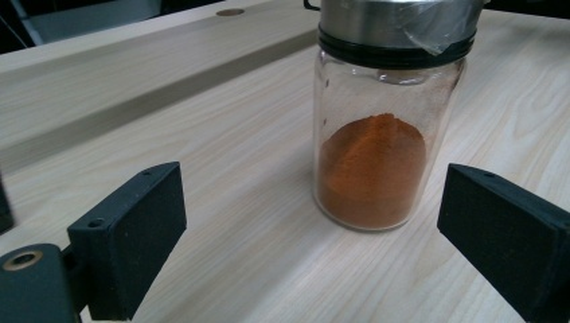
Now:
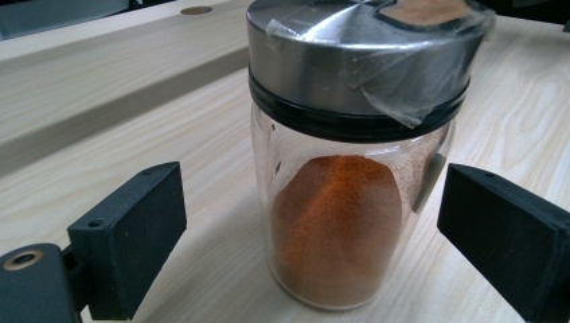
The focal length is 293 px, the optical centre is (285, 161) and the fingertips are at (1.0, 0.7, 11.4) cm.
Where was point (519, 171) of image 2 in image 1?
[529, 140]
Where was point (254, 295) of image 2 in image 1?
[304, 222]
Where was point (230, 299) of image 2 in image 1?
[284, 224]
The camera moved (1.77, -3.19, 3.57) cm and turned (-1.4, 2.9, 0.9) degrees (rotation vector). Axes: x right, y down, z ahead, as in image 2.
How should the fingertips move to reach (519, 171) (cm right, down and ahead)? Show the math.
Match in image 1: (529, 140)
Lens distortion: small
With the camera's turn undone = (529, 140) rotated by (1.4, -2.9, -0.9) degrees = (505, 130)
Disparity in y = 130 − 171 = -41 px
Pixels from centre = 130 − 161 = -31 px
Depth = (focal length × move down − pixels from centre × move ahead) ÷ disparity = (293 × (-3.19) − (-31) × 3.57) ÷ (-41) = (-934.67 − (-110.67)) ÷ (-41) = -824 ÷ (-41) = 20.1 cm
Right of the camera ≈ 16.3 cm
Down from the camera ≈ 0.7 cm
Offset = (right, down, depth) − fingertips = (16.3, 0.7, 20.1) − (1.0, 0.7, 11.4) = (15.3, 0.0, 8.7) cm
Would the fingertips close on that exact spot? no
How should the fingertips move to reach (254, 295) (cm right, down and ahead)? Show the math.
Match in image 1: (304, 222)
Lens distortion: small
With the camera's turn undone = (304, 222) rotated by (1.4, -2.9, -0.9) degrees = (290, 214)
Disparity in y = 214 − 295 = -81 px
Pixels from centre = 214 − 161 = 53 px
Depth = (focal length × move down − pixels from centre × move ahead) ÷ disparity = (293 × (-3.19) − 53 × 3.57) ÷ (-81) = (-934.67 − 189.21) ÷ (-81) = -1123.88 ÷ (-81) = 13.9 cm
Right of the camera = (x − centre x) × depth ÷ focal length = (254 − 285) × 13.9 ÷ 293 = -1.5 cm
Down from the camera = (y − centre y) × depth ÷ focal length = (295 − 161) × 13.9 ÷ 293 = 6.4 cm
Offset = (right, down, depth) − fingertips = (-1.5, 6.4, 13.9) − (1.0, 0.7, 11.4) = (-2.5, 5.7, 2.5) cm
Would the fingertips close on that exact spot? no
